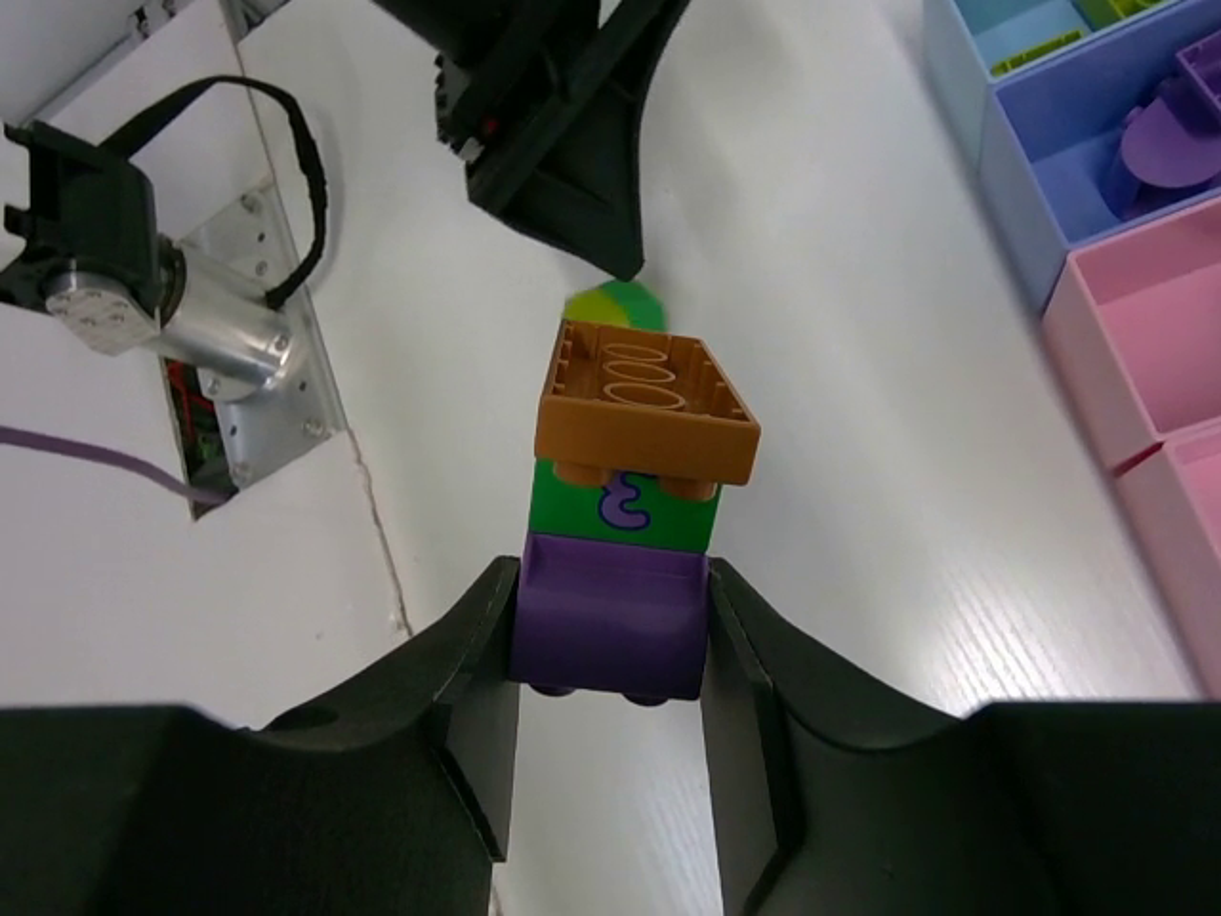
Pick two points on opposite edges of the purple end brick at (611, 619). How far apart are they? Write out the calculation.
Real size ≈ 2.4 cm
Endpoints: (603, 689), (621, 545)
Size in the image = √((621 - 603)² + (689 - 545)²) = 145 px
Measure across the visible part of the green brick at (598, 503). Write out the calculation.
Real size ≈ 2.9 cm
Endpoints: (533, 496), (713, 518)
Size in the image = √((713 - 533)² + (518 - 496)²) = 181 px
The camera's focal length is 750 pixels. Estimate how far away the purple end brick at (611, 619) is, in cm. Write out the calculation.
Depth = focal length × real size / size in the image = 750 × 2.4 / 145 = 12.4 cm
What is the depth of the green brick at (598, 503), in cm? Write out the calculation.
Depth = focal length × real size / size in the image = 750 × 2.9 / 181 = 12.0 cm
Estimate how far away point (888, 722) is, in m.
0.070
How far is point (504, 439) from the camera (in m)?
0.419
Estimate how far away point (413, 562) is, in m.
0.426
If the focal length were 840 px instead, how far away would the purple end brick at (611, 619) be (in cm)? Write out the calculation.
Depth = focal length × real size / size in the image = 840 × 2.4 / 145 = 13.9 cm
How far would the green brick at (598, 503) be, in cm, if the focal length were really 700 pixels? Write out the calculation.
Depth = focal length × real size / size in the image = 700 × 2.9 / 181 = 11.2 cm
